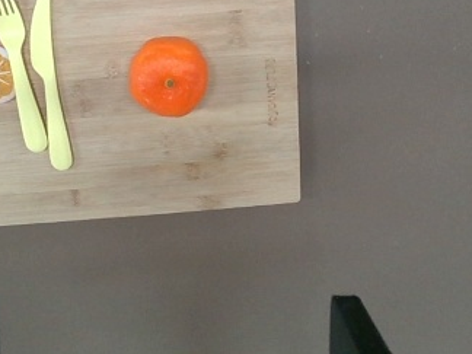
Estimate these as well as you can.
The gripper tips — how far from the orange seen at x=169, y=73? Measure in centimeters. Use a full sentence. The Euclidean distance from the gripper fingertips to the orange seen at x=169, y=73 is 34cm.
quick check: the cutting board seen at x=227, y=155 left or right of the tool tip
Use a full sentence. The lateral correction needed for the cutting board seen at x=227, y=155 is to the right.
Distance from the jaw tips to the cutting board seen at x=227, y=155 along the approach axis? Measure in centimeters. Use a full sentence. Along where the gripper points, the separation between its tips and the cutting board seen at x=227, y=155 is 41cm.
